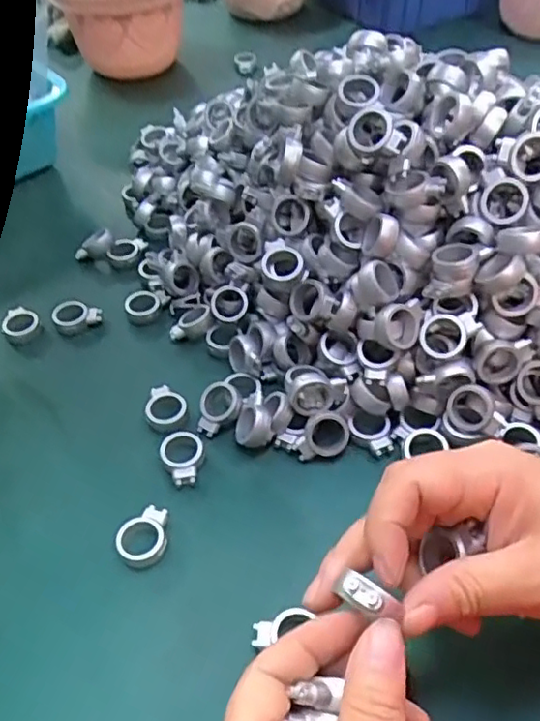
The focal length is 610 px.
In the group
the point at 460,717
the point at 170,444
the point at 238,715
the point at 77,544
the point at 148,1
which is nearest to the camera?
the point at 238,715

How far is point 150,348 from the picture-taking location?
0.434 meters

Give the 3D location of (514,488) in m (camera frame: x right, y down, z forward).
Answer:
(0.091, 0.048, 0.224)

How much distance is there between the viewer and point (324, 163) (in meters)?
0.387

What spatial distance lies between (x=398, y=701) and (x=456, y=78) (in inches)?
13.35

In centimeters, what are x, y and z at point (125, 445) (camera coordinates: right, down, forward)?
(-8.9, 5.3, 37.4)

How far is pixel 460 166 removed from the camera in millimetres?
352

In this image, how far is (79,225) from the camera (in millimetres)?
550

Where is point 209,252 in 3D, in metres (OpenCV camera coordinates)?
(-0.043, -0.077, 0.442)

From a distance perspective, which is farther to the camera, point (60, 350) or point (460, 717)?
point (60, 350)

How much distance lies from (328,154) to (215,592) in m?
0.266

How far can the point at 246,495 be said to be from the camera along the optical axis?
0.349 m

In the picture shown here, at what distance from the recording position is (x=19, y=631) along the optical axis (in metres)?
0.299

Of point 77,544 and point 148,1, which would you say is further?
point 148,1

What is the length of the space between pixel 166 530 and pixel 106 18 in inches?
22.71

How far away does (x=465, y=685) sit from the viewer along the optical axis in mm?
276

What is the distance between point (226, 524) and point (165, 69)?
603 millimetres

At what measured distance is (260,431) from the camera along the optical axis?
36.0cm

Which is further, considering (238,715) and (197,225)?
(197,225)

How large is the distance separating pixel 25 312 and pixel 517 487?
0.363 meters

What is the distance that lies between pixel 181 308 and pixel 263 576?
21.1 centimetres

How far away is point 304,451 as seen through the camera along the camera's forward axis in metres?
0.359

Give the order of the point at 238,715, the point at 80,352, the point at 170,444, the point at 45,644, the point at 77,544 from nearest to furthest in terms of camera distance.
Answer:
the point at 238,715 < the point at 45,644 < the point at 77,544 < the point at 170,444 < the point at 80,352
